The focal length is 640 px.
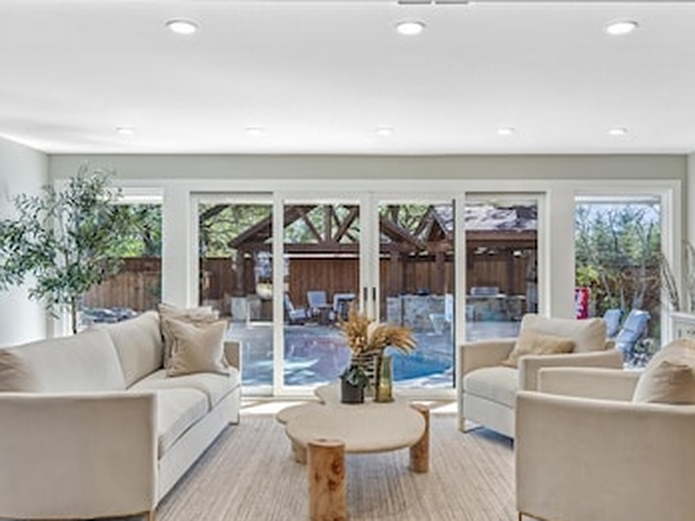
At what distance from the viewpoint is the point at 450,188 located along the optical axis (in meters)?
6.08

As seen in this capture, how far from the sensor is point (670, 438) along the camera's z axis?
8.47 ft

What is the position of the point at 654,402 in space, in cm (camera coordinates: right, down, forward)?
(132, 61, 271)

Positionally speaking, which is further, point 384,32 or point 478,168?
point 478,168

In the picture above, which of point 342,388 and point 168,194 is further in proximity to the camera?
point 168,194

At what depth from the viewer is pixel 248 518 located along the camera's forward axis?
318 cm

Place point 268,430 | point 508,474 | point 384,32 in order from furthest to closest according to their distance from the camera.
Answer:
point 268,430 → point 508,474 → point 384,32

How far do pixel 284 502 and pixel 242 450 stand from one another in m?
1.04

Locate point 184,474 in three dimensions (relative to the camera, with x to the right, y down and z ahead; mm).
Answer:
(-940, 1239, 3732)

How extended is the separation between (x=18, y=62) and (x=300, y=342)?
3.54 metres

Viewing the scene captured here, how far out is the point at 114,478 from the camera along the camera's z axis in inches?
116

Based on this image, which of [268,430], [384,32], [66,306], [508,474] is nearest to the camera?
[384,32]

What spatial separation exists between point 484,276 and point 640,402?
3412 millimetres

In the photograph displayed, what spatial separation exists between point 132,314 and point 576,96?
4.41 meters

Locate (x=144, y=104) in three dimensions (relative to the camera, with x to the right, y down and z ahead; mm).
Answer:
(-1336, -1029, 4289)

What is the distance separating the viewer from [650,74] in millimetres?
3577

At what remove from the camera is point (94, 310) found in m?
6.23

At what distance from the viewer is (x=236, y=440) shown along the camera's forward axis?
4622mm

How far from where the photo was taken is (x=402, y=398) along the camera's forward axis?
5.84 m

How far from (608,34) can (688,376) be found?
158 cm

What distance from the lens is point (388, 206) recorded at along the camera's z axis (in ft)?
20.2

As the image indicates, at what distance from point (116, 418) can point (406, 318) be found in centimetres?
361
